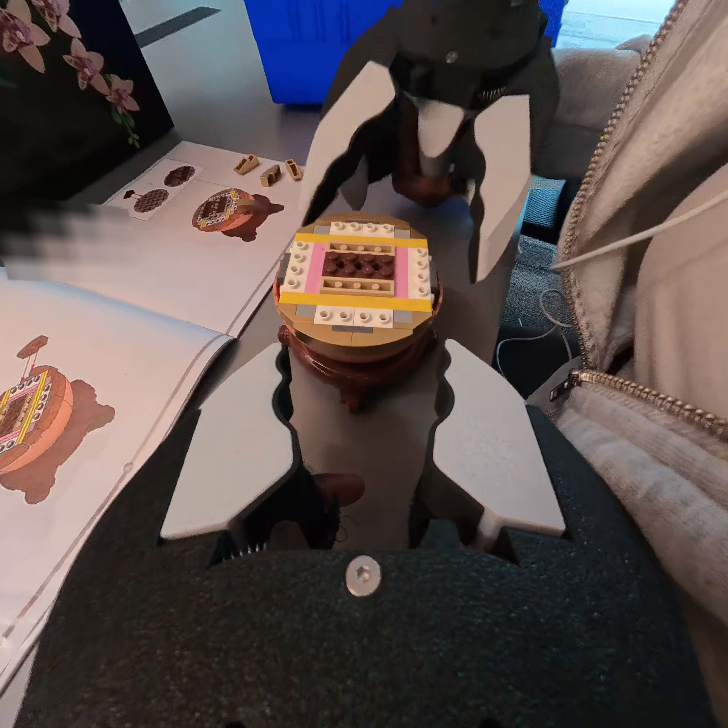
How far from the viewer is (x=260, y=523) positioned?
6.6 cm

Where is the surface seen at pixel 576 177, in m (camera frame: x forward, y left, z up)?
(0.242, -0.168, 0.147)

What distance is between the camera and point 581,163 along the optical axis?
0.753 ft

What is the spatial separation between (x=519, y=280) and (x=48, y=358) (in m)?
1.298

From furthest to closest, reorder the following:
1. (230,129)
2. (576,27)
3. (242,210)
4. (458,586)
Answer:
(576,27), (230,129), (242,210), (458,586)

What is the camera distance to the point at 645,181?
0.144m

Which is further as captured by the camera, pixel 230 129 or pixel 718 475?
pixel 230 129

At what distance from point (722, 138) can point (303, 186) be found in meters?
0.184

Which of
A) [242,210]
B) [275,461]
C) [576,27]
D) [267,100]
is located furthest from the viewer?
[576,27]

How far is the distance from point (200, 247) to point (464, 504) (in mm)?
255

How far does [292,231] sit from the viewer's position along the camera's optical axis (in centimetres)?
24.7

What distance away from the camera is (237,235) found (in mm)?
243

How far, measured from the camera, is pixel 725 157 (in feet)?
0.435

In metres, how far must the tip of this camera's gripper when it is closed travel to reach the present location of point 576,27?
2.879

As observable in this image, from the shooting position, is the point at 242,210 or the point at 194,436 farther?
the point at 242,210

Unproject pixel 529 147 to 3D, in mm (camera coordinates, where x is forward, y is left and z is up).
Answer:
(148, -80, 105)

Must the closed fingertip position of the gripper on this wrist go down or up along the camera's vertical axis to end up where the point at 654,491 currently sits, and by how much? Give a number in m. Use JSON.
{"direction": "down", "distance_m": 0.044}

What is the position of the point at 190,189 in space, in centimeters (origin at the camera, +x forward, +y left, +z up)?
(27.3, 15.5, 15.6)

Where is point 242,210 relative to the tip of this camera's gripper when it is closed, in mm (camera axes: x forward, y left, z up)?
(115, 104, 122)

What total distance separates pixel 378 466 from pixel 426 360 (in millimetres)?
71

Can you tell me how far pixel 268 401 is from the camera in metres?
0.092

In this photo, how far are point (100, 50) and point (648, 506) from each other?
444mm

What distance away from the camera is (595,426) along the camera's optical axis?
116 millimetres

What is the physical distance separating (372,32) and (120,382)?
9.26 inches

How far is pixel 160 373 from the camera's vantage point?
6.86 inches

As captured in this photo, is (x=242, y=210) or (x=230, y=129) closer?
(x=242, y=210)

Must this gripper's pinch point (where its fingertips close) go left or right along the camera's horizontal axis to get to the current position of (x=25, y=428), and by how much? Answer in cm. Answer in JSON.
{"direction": "left", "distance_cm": 18.0}
